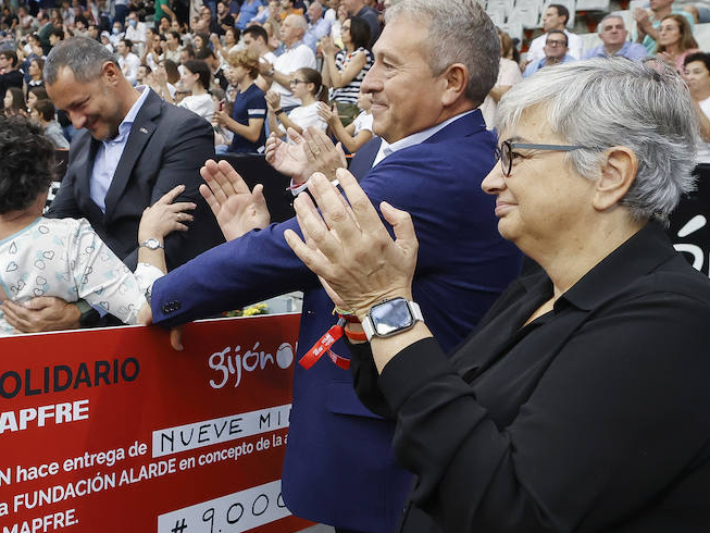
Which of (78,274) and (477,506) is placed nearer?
(477,506)

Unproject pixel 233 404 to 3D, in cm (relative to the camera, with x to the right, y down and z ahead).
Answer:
(-33, 37, 211)

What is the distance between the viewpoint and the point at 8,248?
1.89 m

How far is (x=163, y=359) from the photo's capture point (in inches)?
76.0

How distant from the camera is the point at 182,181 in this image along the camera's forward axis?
8.09 ft

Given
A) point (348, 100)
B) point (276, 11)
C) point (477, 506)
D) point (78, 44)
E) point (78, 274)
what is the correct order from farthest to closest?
point (276, 11) → point (348, 100) → point (78, 44) → point (78, 274) → point (477, 506)

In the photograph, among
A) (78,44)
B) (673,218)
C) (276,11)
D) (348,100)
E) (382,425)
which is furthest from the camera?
(276,11)

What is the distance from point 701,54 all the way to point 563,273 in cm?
479

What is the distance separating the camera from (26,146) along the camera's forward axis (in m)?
1.90

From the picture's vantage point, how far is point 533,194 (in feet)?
3.96

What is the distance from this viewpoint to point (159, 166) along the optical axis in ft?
8.12

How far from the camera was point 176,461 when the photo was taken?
2010mm

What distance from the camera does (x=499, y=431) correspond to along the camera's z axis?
41.8 inches

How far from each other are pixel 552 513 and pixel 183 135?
5.98 ft

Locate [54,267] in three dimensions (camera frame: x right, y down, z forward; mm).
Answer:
(-760, 3, 1921)

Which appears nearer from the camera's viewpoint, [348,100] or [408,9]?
[408,9]

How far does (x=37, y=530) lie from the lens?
1.77 m

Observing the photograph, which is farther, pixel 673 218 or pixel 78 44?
pixel 673 218

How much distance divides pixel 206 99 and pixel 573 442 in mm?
6302

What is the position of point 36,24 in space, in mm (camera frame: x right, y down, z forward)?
(-7829, -5971, 18323)

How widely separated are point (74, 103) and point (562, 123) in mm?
1719

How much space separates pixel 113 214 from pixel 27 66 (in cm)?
1241

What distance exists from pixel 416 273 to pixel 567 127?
0.51 metres
